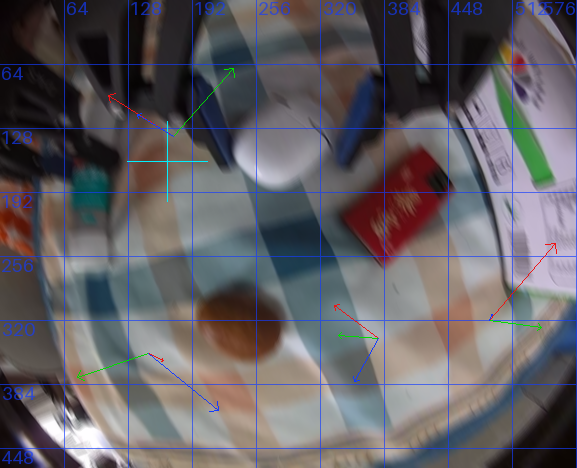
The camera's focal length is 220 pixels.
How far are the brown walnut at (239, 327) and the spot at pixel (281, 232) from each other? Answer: 1.9 inches
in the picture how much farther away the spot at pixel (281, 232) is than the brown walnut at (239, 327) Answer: 0.9 inches
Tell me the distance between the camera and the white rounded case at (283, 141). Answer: 4.0 inches
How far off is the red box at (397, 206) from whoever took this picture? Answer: 4.1 inches
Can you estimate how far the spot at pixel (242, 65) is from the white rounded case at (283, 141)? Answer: 3.3 inches
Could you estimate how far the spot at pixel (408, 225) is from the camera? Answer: 4.0 inches
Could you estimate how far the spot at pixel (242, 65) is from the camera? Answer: 5.0 inches
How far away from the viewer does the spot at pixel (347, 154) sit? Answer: 3.9 inches
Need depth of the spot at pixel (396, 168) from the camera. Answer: 4.2 inches
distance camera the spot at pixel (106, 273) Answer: 4.3 inches
